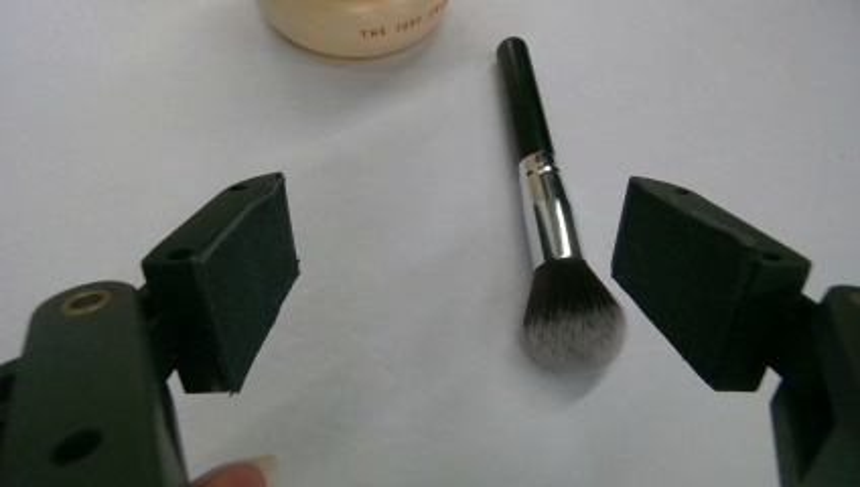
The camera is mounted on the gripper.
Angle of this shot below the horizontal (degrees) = 62
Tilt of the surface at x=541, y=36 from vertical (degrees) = 90
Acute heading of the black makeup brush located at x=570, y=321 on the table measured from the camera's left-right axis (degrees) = 87
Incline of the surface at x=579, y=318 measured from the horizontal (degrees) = 12
